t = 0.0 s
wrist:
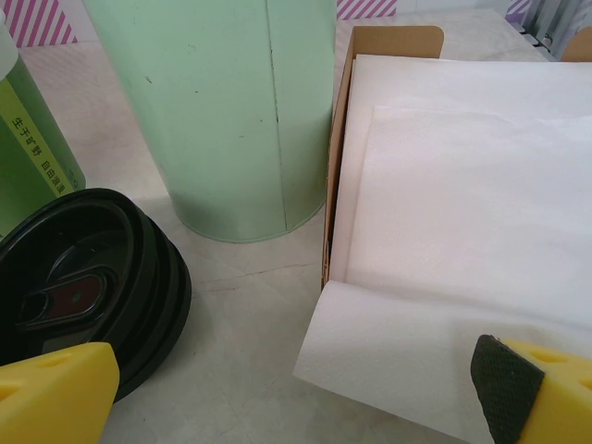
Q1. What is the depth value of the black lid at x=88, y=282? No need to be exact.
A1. 155 millimetres

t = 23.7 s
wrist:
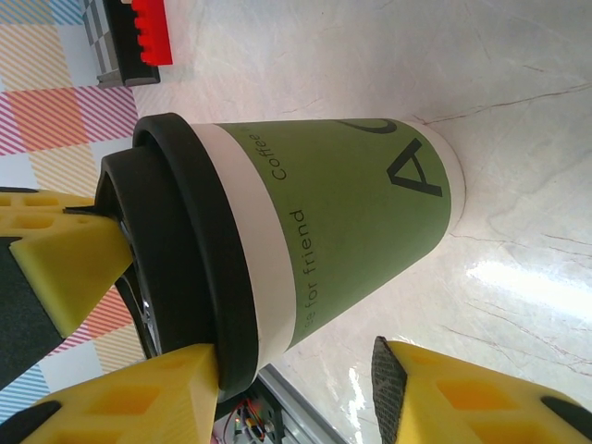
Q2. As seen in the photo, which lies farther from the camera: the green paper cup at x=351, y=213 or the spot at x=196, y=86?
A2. The spot at x=196, y=86

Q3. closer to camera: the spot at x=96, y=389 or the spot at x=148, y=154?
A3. The spot at x=96, y=389

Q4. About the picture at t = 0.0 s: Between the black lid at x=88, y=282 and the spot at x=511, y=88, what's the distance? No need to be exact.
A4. 254 millimetres

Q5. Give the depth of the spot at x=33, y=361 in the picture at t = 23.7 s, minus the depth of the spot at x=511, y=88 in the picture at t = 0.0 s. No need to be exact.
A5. -108 millimetres

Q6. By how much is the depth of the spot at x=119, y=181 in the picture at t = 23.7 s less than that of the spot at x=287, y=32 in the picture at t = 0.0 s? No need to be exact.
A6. 43 millimetres

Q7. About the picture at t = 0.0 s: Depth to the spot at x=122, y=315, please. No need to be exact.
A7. 134 millimetres

